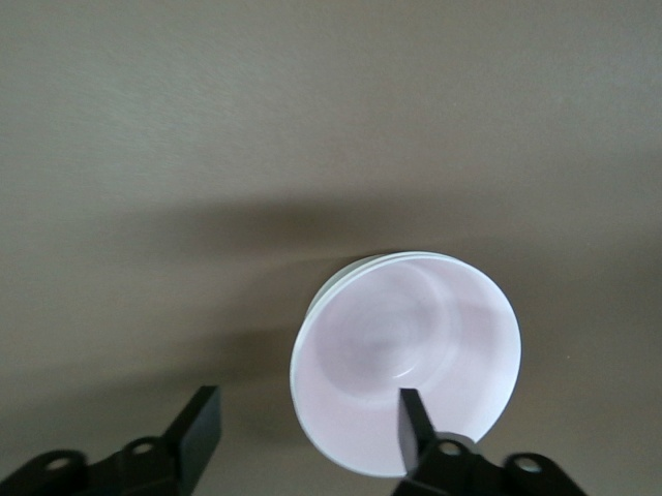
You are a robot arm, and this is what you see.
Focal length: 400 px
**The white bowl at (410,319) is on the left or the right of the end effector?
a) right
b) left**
a) right

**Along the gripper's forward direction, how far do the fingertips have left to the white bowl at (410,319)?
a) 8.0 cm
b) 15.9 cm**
a) 8.0 cm

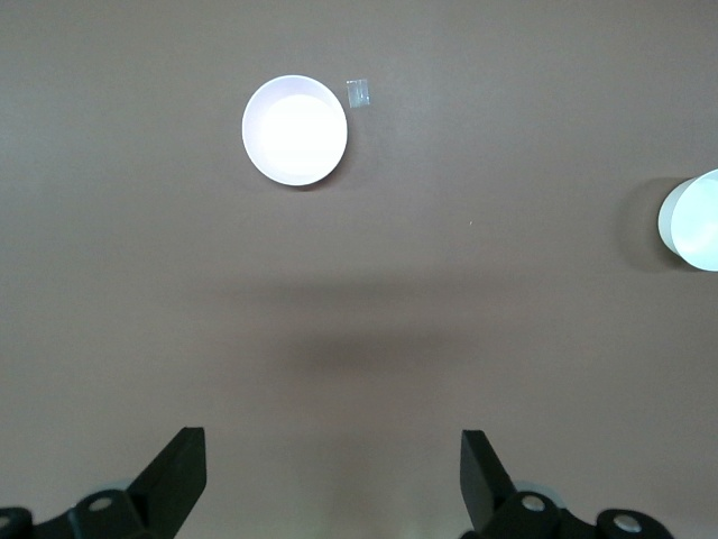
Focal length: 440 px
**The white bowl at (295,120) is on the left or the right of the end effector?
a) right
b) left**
b) left

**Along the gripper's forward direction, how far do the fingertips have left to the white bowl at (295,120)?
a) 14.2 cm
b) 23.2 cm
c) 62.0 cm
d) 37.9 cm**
d) 37.9 cm

